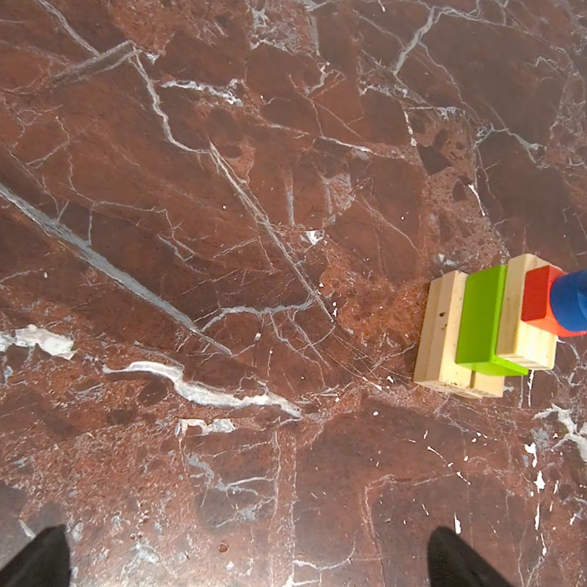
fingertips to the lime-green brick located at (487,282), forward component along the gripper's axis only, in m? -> 0.183 m
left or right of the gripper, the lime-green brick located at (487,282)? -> right
